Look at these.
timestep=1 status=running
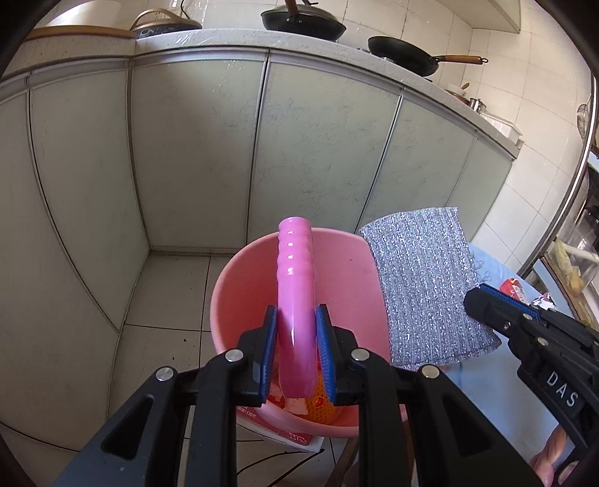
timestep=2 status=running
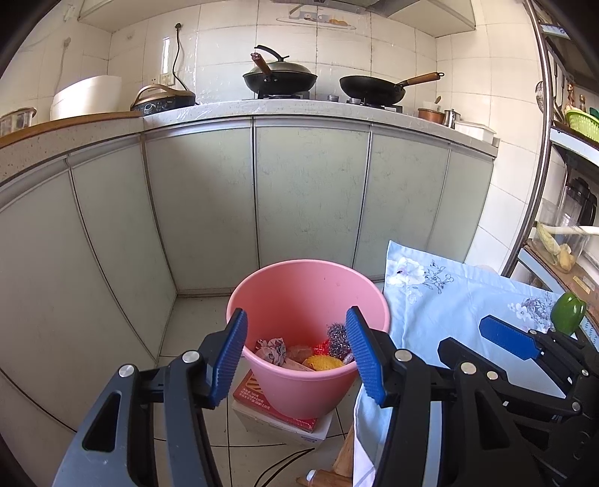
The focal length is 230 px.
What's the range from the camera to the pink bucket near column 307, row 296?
In this image, the depth of the pink bucket near column 307, row 296 is roughly 42.8cm.
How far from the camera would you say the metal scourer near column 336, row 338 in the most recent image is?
The metal scourer near column 336, row 338 in the most recent image is at a depth of 39.5cm.
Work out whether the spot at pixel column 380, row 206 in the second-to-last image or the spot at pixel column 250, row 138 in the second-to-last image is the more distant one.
From the camera's viewpoint, the farther of the spot at pixel column 380, row 206 in the second-to-last image and the spot at pixel column 250, row 138 in the second-to-last image is the spot at pixel column 380, row 206 in the second-to-last image.
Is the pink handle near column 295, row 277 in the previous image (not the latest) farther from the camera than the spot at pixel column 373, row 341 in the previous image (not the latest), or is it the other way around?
Ranking the pink handle near column 295, row 277 in the previous image (not the latest) and the spot at pixel column 373, row 341 in the previous image (not the latest) by depth, the farther comes out as the spot at pixel column 373, row 341 in the previous image (not the latest).
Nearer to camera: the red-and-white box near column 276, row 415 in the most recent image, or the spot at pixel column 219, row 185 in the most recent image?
Of the red-and-white box near column 276, row 415 in the most recent image and the spot at pixel column 219, row 185 in the most recent image, nearest the camera position is the red-and-white box near column 276, row 415 in the most recent image.
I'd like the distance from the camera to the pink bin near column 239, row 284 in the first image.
The range from the camera to the pink bin near column 239, row 284 in the first image is 21.8cm.
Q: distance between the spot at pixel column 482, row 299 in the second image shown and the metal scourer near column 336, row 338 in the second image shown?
The segment joining the spot at pixel column 482, row 299 in the second image shown and the metal scourer near column 336, row 338 in the second image shown has a length of 28.9cm.
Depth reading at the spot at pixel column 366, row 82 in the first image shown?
The spot at pixel column 366, row 82 in the first image shown has a depth from the camera of 48.7cm.
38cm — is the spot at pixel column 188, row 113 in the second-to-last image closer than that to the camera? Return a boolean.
false
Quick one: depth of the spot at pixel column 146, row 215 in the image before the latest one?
The depth of the spot at pixel column 146, row 215 in the image before the latest one is 66.0cm.
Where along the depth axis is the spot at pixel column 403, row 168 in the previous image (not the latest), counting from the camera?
Seen from the camera, the spot at pixel column 403, row 168 in the previous image (not the latest) lies at a depth of 69.6cm.
